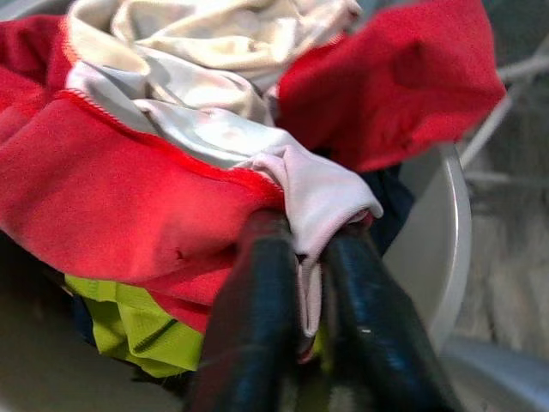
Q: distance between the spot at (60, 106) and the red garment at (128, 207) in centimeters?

3.7cm.

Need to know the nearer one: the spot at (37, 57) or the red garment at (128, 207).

The red garment at (128, 207).

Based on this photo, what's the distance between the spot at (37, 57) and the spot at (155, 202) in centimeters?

14.1cm.

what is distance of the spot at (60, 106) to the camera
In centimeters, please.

10.5cm.

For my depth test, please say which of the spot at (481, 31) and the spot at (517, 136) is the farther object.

The spot at (517, 136).

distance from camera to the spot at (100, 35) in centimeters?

18.0cm.

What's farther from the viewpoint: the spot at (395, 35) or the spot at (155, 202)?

The spot at (395, 35).

